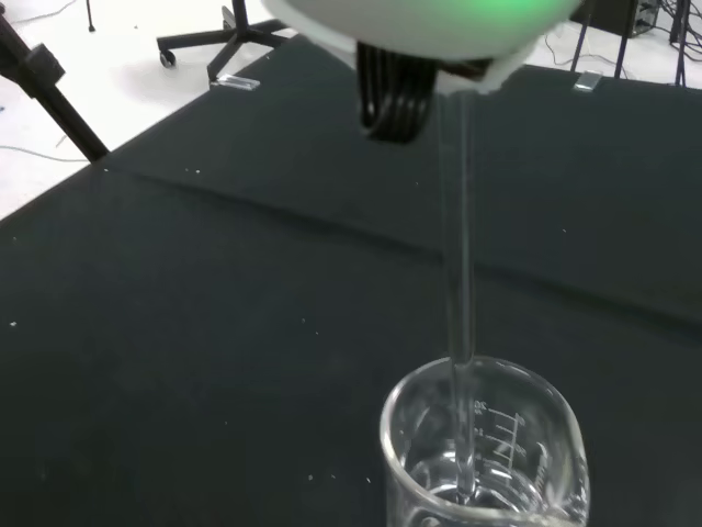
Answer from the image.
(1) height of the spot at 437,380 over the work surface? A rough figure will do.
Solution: 9 centimeters
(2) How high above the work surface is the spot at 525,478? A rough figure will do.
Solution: 5 centimeters
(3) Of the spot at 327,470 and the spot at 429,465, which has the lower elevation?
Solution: the spot at 327,470
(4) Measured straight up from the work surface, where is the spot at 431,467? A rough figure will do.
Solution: 4 centimeters
